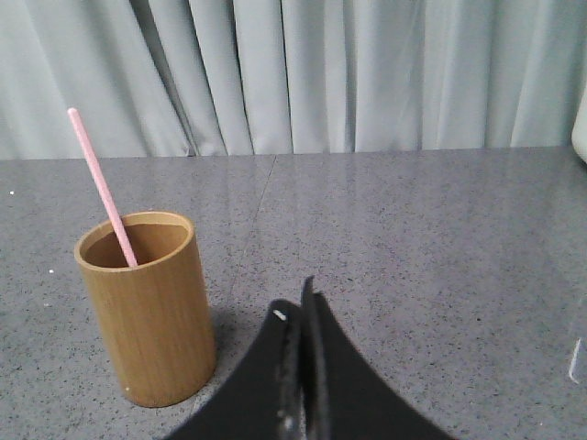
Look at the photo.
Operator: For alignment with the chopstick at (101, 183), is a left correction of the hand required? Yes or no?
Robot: Yes
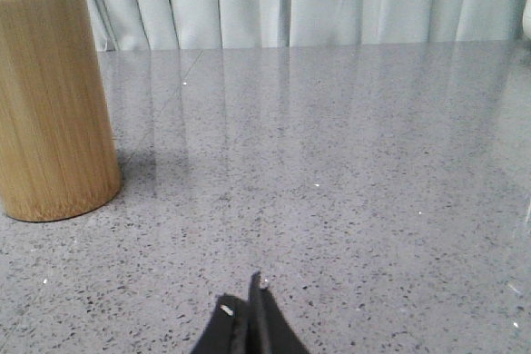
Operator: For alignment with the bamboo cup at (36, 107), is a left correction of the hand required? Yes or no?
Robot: Yes
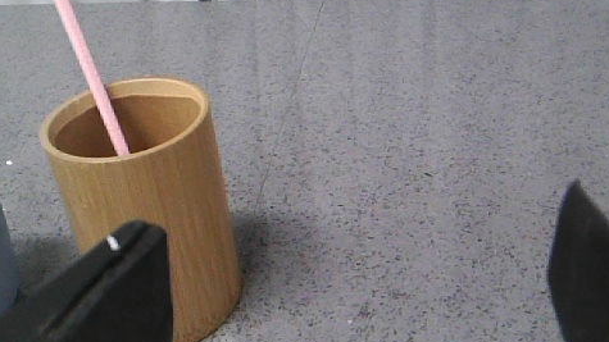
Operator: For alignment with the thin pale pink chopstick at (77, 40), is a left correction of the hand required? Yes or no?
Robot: Yes
